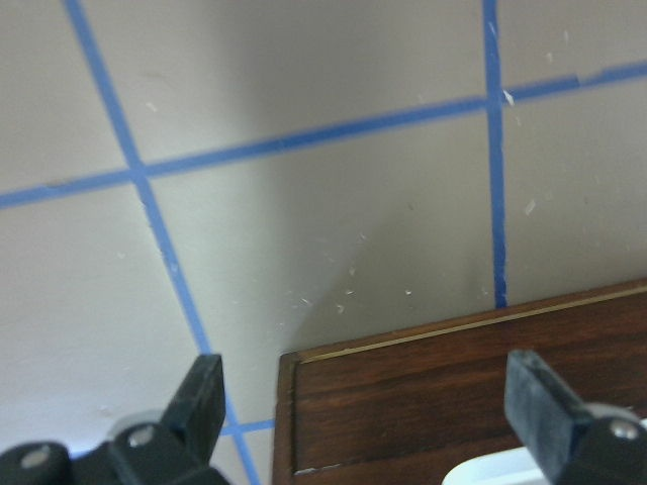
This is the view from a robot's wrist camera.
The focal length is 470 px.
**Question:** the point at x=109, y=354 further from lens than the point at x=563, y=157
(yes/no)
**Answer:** Yes

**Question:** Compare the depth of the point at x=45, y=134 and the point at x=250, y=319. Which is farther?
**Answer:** point at x=250, y=319

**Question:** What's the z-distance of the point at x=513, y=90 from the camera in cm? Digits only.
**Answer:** 30

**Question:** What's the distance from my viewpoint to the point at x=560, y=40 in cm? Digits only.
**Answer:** 29

